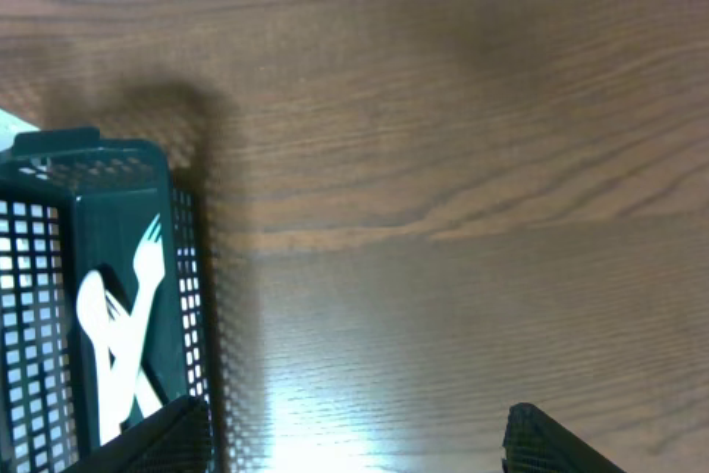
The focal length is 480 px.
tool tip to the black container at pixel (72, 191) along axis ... 27.5 cm
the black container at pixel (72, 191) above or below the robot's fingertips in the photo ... above
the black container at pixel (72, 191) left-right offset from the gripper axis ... 21.5 cm left
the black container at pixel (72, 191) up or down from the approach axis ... down
